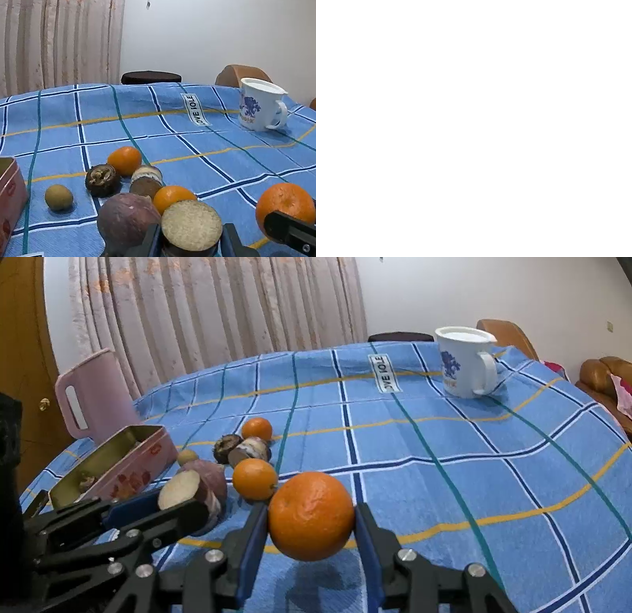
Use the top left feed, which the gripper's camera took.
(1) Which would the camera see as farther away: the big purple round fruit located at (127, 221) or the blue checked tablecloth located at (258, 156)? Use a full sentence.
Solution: Checking the big purple round fruit located at (127, 221) against the blue checked tablecloth located at (258, 156), the farther from the camera turns out to be the blue checked tablecloth.
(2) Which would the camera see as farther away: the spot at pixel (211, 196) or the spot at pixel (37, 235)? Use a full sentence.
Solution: Checking the spot at pixel (211, 196) against the spot at pixel (37, 235), the farther from the camera turns out to be the spot at pixel (211, 196).
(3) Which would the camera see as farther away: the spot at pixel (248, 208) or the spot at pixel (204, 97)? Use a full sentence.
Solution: Checking the spot at pixel (248, 208) against the spot at pixel (204, 97), the farther from the camera turns out to be the spot at pixel (204, 97).
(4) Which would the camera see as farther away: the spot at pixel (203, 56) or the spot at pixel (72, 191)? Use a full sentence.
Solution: Checking the spot at pixel (203, 56) against the spot at pixel (72, 191), the farther from the camera turns out to be the spot at pixel (203, 56).
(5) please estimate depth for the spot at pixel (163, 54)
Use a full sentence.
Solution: The spot at pixel (163, 54) has a depth from the camera of 99.8 inches.
